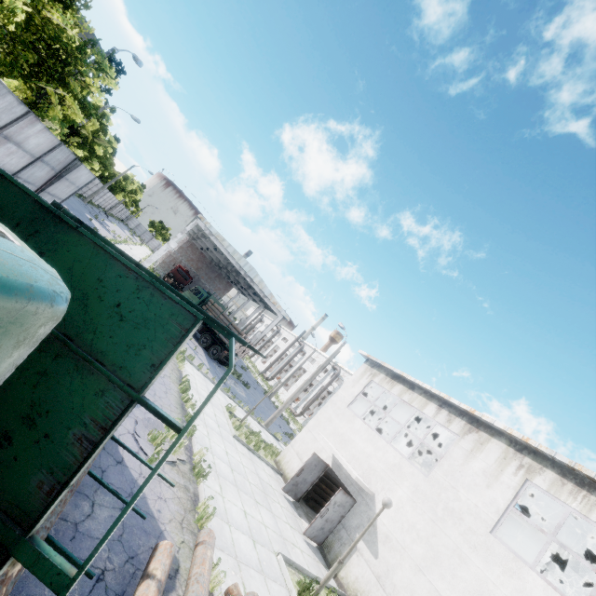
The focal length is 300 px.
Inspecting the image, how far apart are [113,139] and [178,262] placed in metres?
21.0

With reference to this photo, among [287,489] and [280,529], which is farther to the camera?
[287,489]

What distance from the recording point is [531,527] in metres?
19.0

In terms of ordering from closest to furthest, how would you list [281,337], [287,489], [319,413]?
1. [287,489]
2. [319,413]
3. [281,337]

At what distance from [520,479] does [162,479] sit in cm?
1084

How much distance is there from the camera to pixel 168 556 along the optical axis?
4477mm

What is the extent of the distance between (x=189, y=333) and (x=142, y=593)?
4.11m

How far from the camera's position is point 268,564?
7996mm

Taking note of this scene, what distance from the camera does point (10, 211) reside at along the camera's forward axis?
219 centimetres

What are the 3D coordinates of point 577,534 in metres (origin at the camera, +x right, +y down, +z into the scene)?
(13.64, 11.51, 14.52)

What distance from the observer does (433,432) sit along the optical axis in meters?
21.5

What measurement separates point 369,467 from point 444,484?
10.4ft

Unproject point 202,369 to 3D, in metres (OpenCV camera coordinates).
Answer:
(-6.53, 4.87, 20.38)

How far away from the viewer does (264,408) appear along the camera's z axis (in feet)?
97.8

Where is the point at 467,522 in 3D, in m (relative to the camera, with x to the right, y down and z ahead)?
(5.51, 7.29, 9.66)

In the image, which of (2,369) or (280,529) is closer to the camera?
(2,369)

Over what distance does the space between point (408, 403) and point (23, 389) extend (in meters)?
15.0

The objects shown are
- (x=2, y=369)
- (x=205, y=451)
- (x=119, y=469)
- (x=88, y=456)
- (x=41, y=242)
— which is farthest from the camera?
(x=205, y=451)

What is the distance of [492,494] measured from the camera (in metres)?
9.84

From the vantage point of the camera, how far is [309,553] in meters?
10.8

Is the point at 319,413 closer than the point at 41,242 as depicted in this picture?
No

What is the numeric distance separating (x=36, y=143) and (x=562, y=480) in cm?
1903

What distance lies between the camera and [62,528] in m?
4.27
